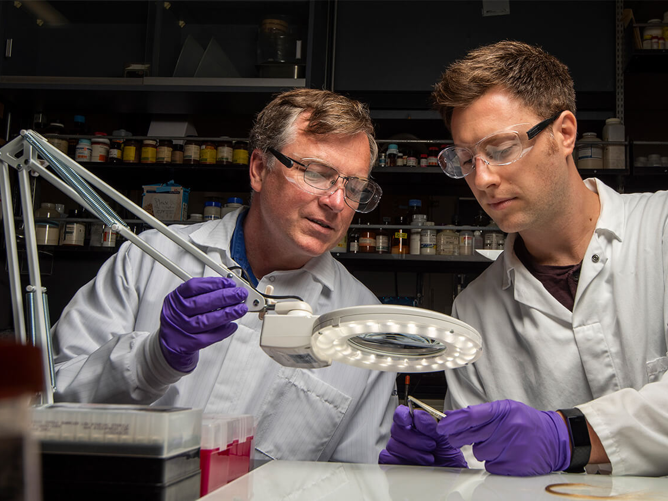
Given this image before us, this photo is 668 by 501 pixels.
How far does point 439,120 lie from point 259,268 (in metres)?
1.78

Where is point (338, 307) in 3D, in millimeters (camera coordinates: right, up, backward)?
(11, -154, -1627)

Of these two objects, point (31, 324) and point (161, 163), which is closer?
point (31, 324)

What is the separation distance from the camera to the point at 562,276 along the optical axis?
4.90 ft

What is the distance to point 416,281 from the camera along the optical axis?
10.9 ft

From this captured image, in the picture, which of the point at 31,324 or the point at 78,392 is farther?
the point at 78,392

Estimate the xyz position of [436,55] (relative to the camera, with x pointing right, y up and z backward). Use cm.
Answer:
(54, 103, -319)

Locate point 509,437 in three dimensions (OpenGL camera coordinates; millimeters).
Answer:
(287, -307, -995)

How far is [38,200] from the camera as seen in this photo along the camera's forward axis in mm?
3282

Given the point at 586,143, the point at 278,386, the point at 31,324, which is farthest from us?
the point at 586,143

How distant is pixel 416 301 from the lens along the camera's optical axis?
126 inches

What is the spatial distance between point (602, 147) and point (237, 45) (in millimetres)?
1960

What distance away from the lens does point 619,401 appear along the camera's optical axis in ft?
3.62

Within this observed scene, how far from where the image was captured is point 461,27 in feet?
10.5

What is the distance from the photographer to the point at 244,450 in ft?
2.96

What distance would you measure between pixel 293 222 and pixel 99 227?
1809 millimetres

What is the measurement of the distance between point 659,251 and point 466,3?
7.35 ft

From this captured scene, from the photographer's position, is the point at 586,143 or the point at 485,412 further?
the point at 586,143

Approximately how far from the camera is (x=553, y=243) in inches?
59.3

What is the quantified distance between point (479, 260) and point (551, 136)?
1.49 m

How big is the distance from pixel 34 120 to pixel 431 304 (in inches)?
95.9

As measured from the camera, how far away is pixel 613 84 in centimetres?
304

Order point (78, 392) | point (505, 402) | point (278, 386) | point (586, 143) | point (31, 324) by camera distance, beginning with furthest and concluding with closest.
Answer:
point (586, 143), point (278, 386), point (78, 392), point (505, 402), point (31, 324)
